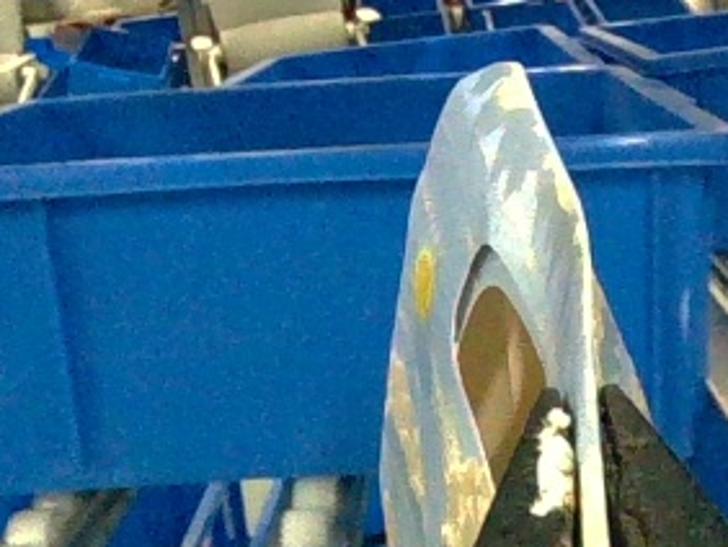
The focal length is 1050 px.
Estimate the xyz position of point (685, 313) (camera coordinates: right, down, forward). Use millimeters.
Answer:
(151, 19, 478)

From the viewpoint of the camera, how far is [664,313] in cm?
47.9

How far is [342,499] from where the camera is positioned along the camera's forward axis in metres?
0.56

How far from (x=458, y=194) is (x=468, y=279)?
0.01 metres

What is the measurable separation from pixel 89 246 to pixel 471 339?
0.40 metres

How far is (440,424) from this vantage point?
159 millimetres

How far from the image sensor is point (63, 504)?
60.9cm

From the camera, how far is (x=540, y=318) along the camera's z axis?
0.12 metres

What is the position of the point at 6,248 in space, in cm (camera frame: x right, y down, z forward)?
(-17.1, -1.3, 52.2)

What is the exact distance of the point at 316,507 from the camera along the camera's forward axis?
0.54 m

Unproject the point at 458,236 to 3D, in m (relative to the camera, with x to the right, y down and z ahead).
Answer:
(0.014, -0.006, 0.152)

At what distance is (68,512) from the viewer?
23.73 inches

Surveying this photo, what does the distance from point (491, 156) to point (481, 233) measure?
11 mm

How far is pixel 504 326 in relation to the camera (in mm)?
133

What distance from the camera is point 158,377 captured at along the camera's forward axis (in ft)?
1.76
